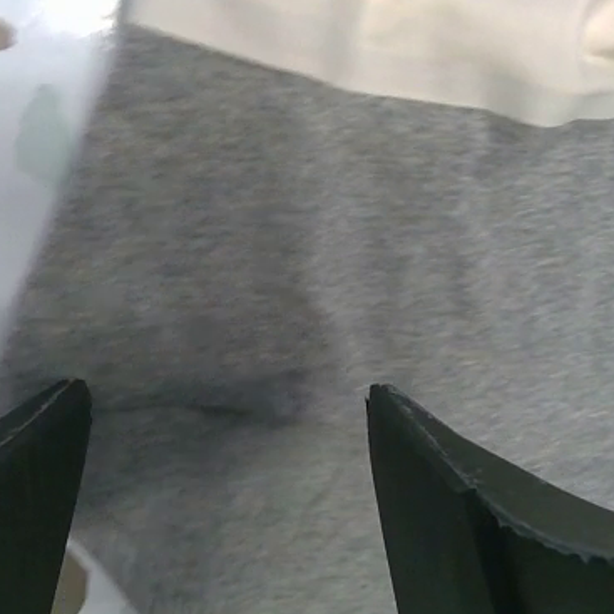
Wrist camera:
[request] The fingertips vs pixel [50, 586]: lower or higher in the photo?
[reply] higher
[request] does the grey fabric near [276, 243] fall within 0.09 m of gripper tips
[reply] yes
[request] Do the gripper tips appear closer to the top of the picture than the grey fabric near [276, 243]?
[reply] no
